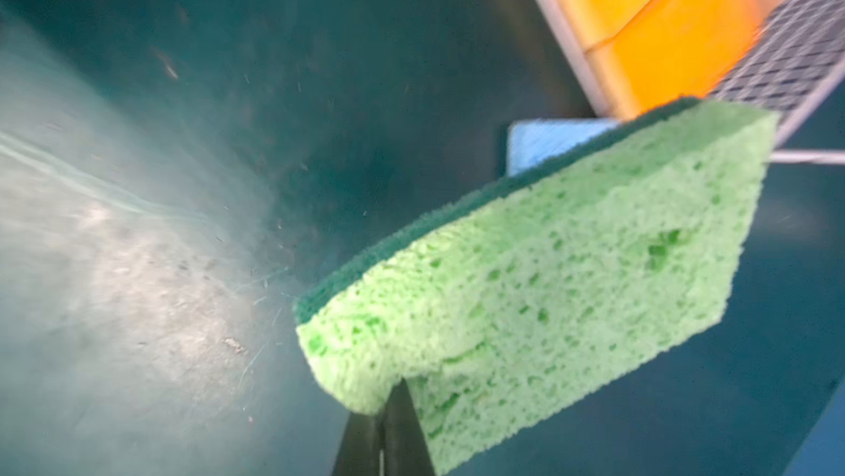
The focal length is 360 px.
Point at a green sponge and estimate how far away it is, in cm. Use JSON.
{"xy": [516, 300], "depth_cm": 8.4}
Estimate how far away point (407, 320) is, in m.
0.08
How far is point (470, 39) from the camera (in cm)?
23.0
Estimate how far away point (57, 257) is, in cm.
17.6
